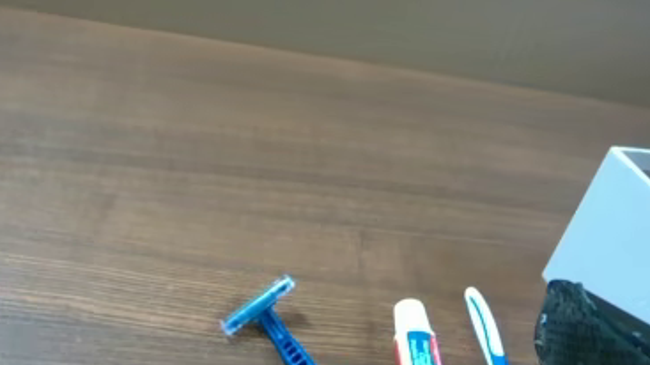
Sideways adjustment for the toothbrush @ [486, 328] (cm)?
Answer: Measured sideways from the fingers, the position of the toothbrush @ [486, 328] is 12.1cm to the right.
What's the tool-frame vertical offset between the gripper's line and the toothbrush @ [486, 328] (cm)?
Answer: In the tool frame, the up-or-down offset from the tool line to the toothbrush @ [486, 328] is 17.5cm down.
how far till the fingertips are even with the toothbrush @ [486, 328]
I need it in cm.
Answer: Along the tool axis, the toothbrush @ [486, 328] sits beyond the tool tip by 15.7cm.
